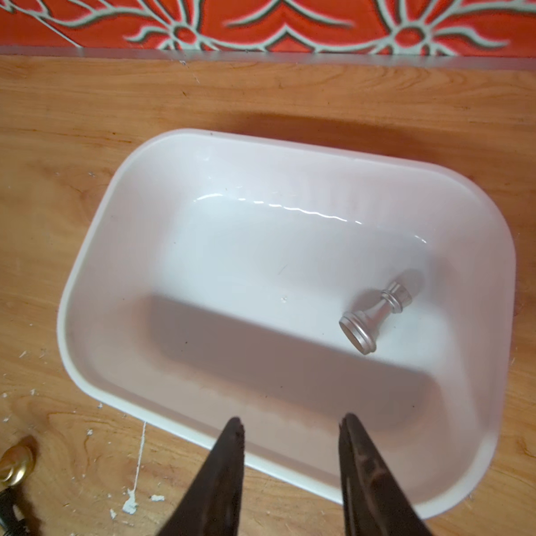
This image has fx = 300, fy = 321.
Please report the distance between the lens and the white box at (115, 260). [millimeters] 215mm
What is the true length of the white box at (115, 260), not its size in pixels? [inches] 9.8in
